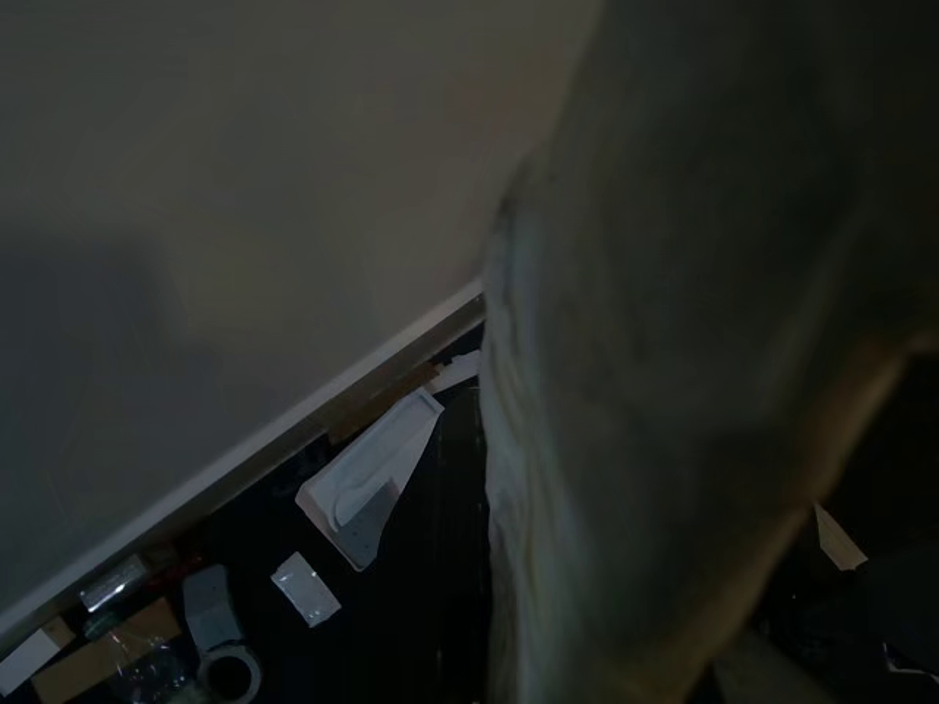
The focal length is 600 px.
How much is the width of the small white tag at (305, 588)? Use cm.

Just about 3.7 cm.

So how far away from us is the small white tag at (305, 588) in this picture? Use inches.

About 23.4 in.

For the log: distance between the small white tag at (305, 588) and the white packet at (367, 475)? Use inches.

Best guess: 5.0 in.

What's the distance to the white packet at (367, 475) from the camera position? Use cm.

The depth is 61.9 cm.

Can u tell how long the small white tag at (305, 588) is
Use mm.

It comes to about 71 mm.

